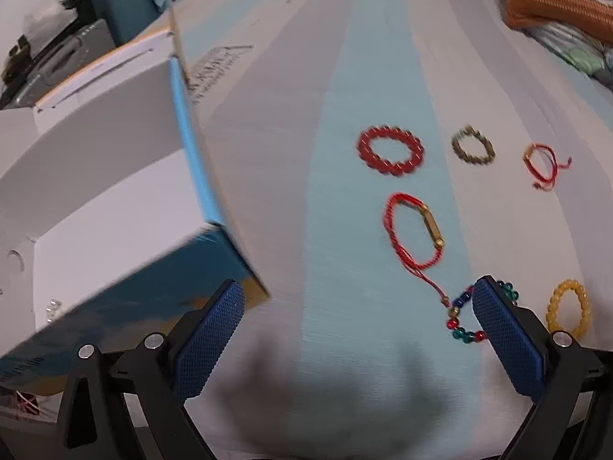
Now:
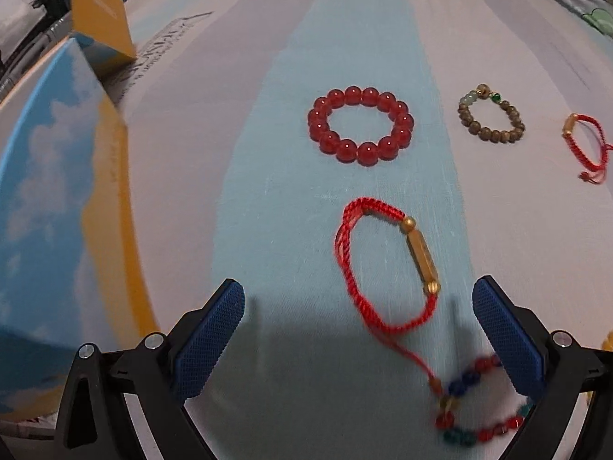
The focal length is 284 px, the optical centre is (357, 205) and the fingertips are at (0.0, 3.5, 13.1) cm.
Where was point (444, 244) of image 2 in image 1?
[444, 222]
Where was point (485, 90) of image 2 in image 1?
[469, 129]
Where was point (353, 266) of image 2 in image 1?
[394, 229]
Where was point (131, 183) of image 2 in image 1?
[220, 180]
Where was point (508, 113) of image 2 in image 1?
[485, 144]
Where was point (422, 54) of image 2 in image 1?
[427, 100]
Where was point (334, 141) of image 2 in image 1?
[375, 160]
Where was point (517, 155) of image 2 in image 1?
[489, 172]
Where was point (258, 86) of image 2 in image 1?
[315, 119]
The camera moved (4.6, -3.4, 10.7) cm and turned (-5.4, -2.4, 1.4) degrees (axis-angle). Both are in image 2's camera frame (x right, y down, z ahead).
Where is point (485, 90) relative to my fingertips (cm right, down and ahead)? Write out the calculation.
Match in image 1: (469, 129)
Lens distortion: too large to triangulate
Depth by eye ≈ 20.7 cm
Right of the camera ≈ 10.7 cm
Down from the camera ≈ -9.7 cm
From the fingertips = (right, down, depth) − fingertips = (10.7, -9.7, 20.7) − (0.0, 3.5, 13.1) = (10.7, -13.2, 7.6) cm
Between the fingers? no
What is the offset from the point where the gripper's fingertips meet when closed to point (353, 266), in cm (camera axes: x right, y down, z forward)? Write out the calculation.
Match in image 1: (394, 229)
Lens distortion: small
Without the rotation = (394, 229) rotated by (5.4, 2.4, -1.4) degrees = (406, 201)
Parallax in y = 201 − 266 = -65 px
Pixels from centre = 201 − 205 = -4 px
Depth = (focal length × move down − pixels from centre × move ahead) ÷ parallax = (284 × (-3.4) − (-4) × 10.7) ÷ (-65) = (-965.6 − (-42.8)) ÷ (-65) = -922.8 ÷ (-65) = 14.2 cm
Right of the camera = (x − centre x) × depth ÷ focal length = (353 − 357) × 14.2 ÷ 284 = -0.2 cm
Down from the camera = (y − centre y) × depth ÷ focal length = (266 − 205) × 14.2 ÷ 284 = 3.0 cm
From the fingertips = (right, down, depth) − fingertips = (-0.2, 3.0, 14.2) − (0.0, 3.5, 13.1) = (-0.2, -0.5, 1.1) cm
Between the fingers? maybe
